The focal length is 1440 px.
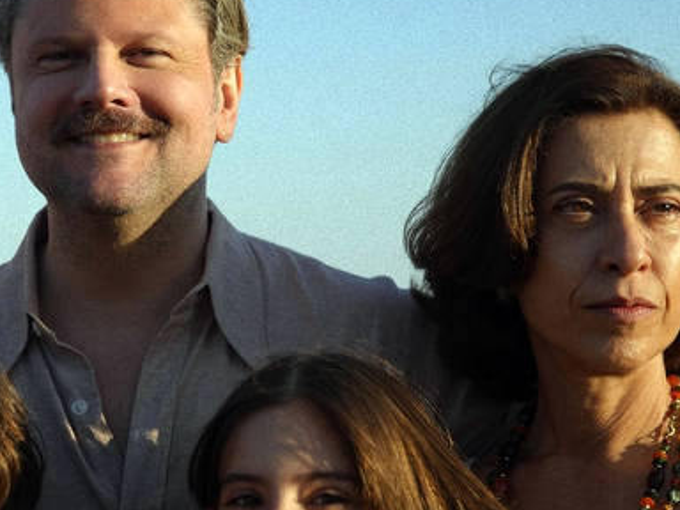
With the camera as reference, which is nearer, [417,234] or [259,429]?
[259,429]

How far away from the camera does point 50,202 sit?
375 centimetres

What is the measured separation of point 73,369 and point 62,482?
290 millimetres

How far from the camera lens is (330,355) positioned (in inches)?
128

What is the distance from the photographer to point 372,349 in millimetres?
3695

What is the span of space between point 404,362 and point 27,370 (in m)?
0.98

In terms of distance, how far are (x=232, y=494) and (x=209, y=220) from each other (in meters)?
1.06

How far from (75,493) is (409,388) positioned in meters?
0.84

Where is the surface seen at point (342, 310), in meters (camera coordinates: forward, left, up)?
(3.77, -0.01, -0.15)

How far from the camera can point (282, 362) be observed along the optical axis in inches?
128

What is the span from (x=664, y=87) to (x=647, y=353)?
611 mm

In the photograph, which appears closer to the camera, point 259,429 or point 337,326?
point 259,429

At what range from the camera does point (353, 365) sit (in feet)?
10.5

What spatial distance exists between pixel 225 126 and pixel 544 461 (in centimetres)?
133

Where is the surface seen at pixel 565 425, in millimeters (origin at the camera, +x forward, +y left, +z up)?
(3392, -528, -401)

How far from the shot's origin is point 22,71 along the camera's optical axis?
3727 mm

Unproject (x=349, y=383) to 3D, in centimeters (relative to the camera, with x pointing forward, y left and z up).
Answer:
(313, -2, -28)

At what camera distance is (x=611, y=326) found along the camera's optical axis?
3157 millimetres

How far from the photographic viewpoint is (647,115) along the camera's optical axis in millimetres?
3299

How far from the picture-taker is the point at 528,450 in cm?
347
